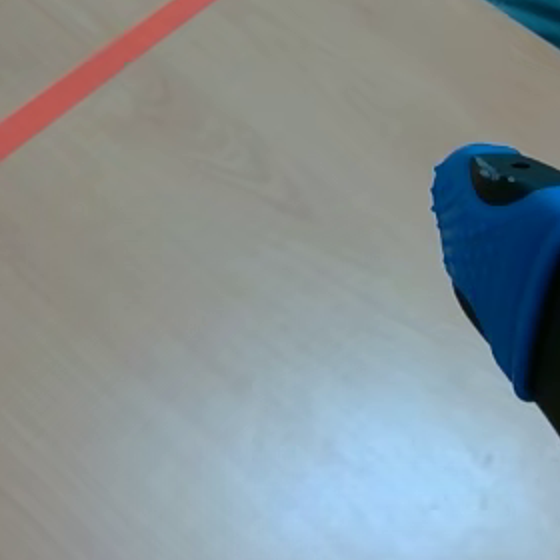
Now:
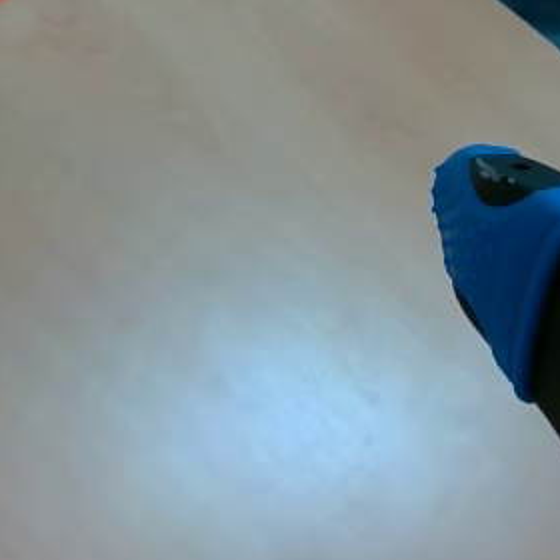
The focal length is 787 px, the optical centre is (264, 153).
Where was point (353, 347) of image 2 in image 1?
[457, 406]
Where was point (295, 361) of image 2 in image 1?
[401, 421]
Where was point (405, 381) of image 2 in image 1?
[512, 439]
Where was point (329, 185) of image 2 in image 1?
[420, 245]
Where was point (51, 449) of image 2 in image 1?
[172, 515]
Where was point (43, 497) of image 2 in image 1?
out of view
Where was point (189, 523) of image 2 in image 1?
out of view
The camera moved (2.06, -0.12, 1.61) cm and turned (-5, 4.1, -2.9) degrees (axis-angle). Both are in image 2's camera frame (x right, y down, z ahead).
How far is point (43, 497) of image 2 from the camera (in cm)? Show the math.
Match in image 1: out of view, so can't triangulate
Estimated depth ≈ 33.9 cm
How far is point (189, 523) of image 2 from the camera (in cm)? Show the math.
Match in image 1: out of view, so can't triangulate
Estimated depth ≈ 35.4 cm
